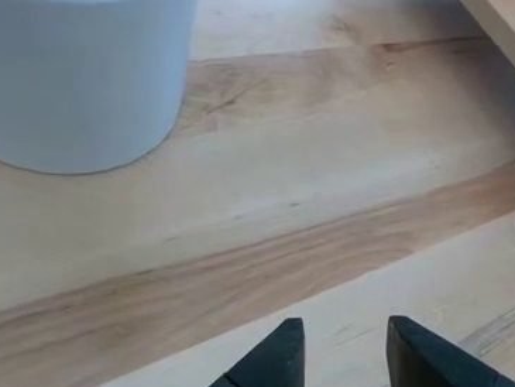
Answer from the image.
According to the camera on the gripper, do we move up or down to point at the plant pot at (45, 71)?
up
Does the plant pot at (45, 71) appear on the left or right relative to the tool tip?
left
